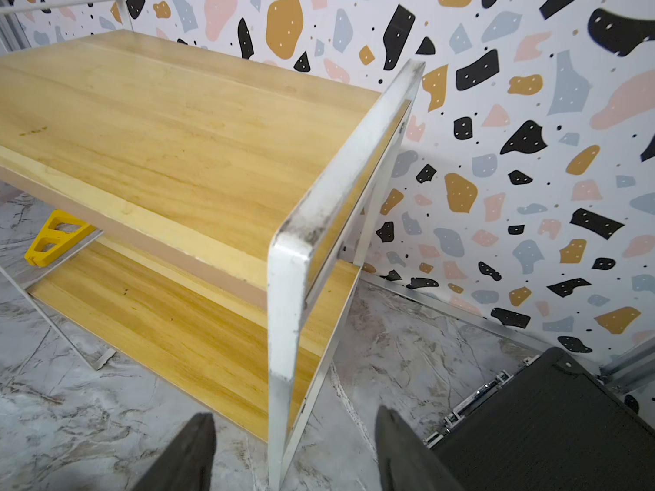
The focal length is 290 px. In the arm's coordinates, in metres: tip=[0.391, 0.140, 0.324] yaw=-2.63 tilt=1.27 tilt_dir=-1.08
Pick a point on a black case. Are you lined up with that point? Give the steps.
Black case: pixel (585, 442)
Spot straight below the gripper: below the image
Offset right in the image ≈ 0.341 m
Offset up in the image ≈ 0.071 m
Image right, in the arm's axes = (cos(yaw), sin(yaw)) = (cos(-2.63), sin(-2.63)) = (-0.872, -0.490)
Image up, in the arm's axes = (-sin(yaw), cos(yaw)) = (0.490, -0.872)
Move = offset right · image right + offset up · image up = 0.341 · (-0.872, -0.490) + 0.071 · (0.490, -0.872) = (-0.263, -0.229) m
Target = tip + move = (0.391, 0.140) + (-0.263, -0.229) = (0.128, -0.089) m
Length of the move = √((-0.263)² + (-0.229)²) = 0.349 m
Lined up (within 0.02 m)? 0.349 ≥ 0.02, so no
